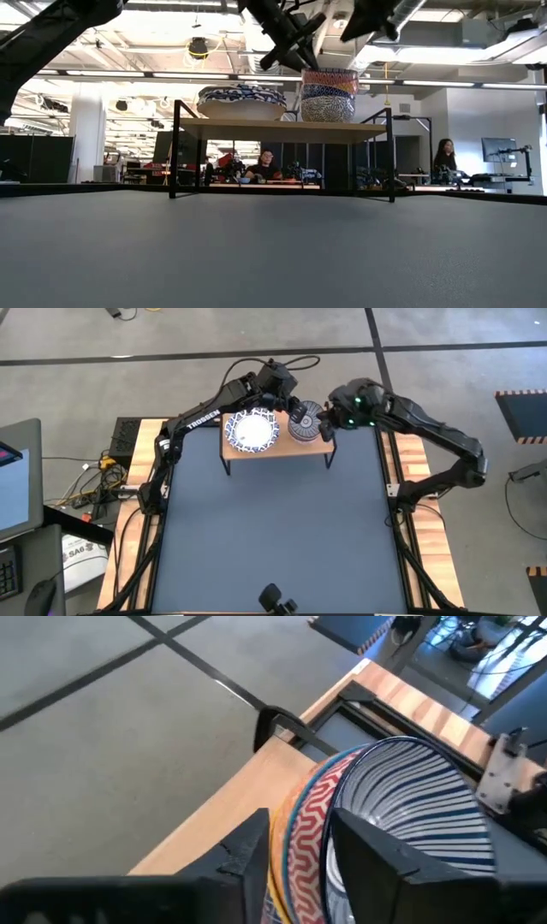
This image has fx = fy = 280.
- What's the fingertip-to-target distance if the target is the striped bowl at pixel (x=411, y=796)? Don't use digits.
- nine centimetres
